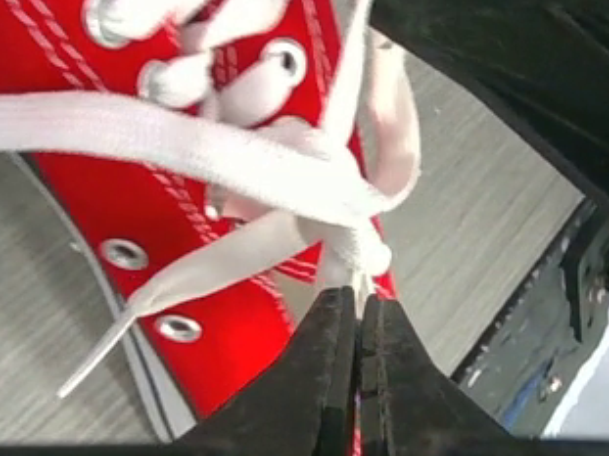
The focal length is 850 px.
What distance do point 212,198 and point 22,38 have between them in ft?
0.137

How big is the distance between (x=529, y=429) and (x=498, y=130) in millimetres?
188

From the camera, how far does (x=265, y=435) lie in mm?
84

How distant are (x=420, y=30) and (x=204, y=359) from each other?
7.9 cm

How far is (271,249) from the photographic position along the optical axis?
0.151 metres

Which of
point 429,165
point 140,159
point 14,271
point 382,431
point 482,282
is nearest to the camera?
point 382,431

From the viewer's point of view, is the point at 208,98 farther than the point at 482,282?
No

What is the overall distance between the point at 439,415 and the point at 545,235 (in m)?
0.340

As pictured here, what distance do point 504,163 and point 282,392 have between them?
0.910ft

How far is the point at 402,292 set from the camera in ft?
1.036

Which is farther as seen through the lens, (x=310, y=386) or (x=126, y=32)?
(x=126, y=32)

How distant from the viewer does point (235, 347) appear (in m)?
0.178

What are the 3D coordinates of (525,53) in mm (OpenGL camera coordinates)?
(39, 31, -146)

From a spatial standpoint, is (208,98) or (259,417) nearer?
(259,417)

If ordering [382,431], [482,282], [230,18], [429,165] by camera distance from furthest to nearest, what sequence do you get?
[482,282]
[429,165]
[230,18]
[382,431]

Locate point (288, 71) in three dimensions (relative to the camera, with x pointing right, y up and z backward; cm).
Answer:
(-0.3, 3.1, -16.7)

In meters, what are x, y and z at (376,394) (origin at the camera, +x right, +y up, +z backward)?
(0.008, -0.019, -0.096)

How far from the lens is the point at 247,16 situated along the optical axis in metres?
0.156

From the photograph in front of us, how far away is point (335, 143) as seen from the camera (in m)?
0.141

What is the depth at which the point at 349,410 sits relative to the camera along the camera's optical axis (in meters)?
0.094

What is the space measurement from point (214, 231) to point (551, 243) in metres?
0.303

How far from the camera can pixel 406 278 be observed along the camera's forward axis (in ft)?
1.032

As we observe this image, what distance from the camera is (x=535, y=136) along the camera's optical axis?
6.02 inches
